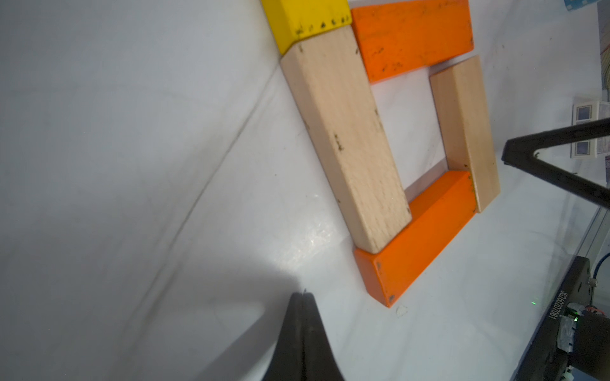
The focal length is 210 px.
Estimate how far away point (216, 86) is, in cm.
7.5
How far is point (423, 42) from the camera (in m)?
0.10
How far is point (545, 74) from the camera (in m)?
0.21
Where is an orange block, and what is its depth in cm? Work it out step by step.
Location: (443, 208)
Opposite edges: (365, 286), (469, 173)
Span in pixels = √((469 - 365)² + (286 - 173)²) = 154 px
Actual span ≈ 9.0 cm
Depth = focal length × actual span / span in pixels = 210 × 9.0 / 154 = 12.3 cm
